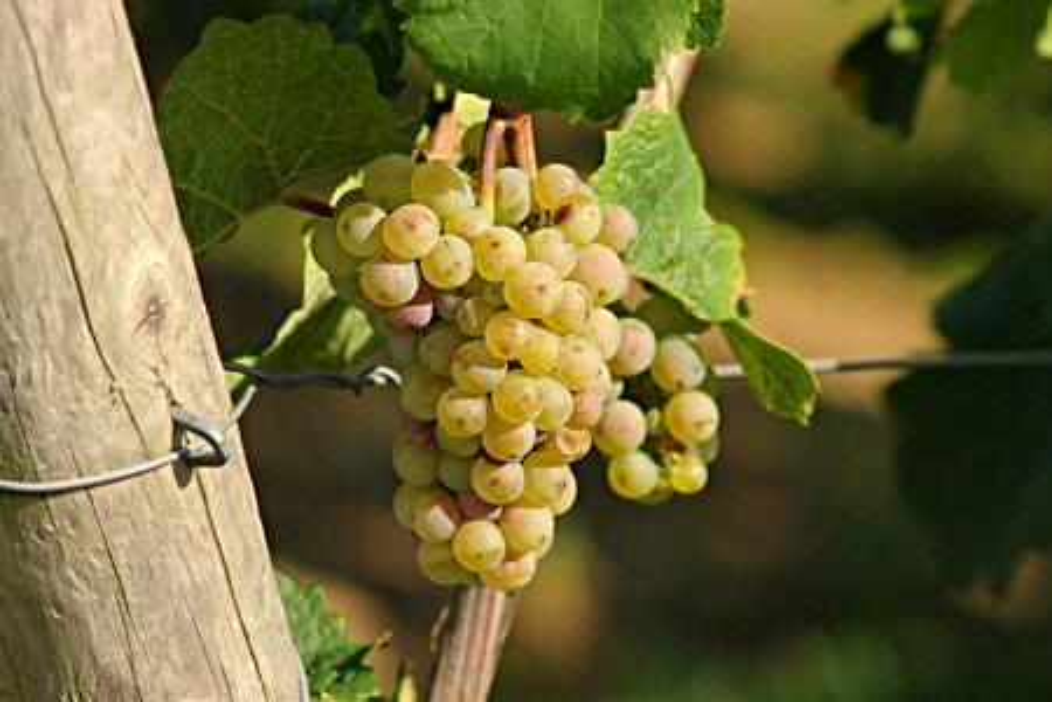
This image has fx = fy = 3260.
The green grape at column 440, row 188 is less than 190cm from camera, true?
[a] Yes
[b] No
a
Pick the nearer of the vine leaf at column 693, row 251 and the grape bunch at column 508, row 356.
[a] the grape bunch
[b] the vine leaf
a
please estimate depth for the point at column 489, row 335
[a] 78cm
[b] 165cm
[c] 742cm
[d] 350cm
a
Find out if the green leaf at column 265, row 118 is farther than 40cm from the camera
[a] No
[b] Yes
b
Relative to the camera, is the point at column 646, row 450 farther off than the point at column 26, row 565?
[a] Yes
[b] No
a
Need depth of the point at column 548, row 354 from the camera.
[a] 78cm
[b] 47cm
a
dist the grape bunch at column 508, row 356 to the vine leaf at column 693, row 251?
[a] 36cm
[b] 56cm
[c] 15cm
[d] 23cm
c
